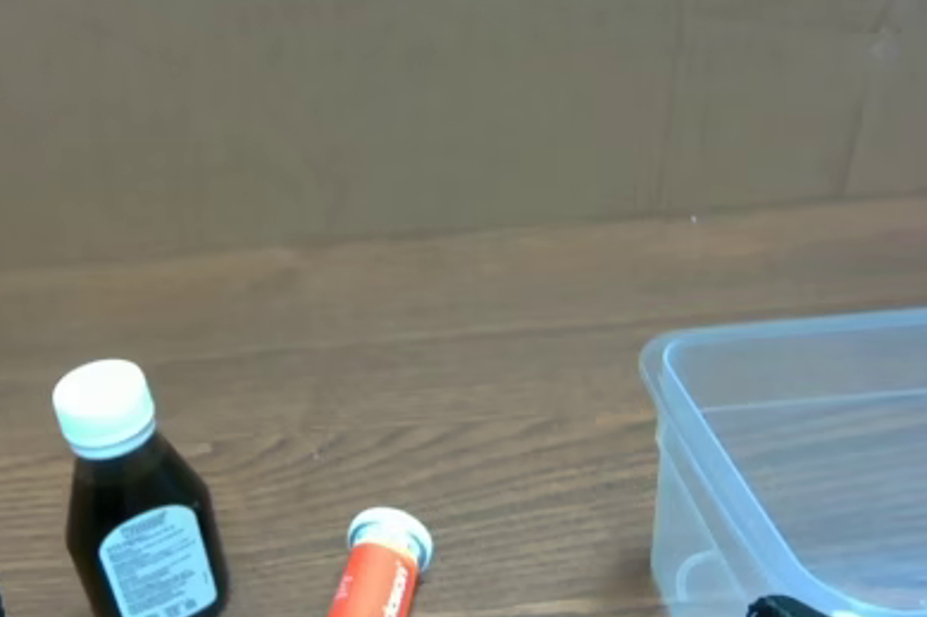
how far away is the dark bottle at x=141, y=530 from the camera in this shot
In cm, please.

26.7cm.

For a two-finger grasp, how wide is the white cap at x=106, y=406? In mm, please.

30mm.

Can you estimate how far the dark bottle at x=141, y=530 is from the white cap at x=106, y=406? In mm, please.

47mm.

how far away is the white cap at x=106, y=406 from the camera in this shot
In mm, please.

252mm.

